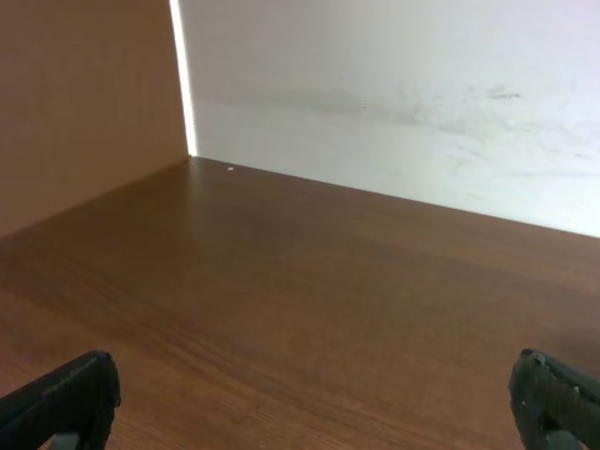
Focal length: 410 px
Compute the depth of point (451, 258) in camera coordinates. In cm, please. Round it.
48 centimeters

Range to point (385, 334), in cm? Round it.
36 centimeters

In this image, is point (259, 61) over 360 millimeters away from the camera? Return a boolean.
True

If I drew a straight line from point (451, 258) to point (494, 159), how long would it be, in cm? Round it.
18 centimeters

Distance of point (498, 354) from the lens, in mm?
339 millimeters

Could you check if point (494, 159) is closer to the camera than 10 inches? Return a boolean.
False

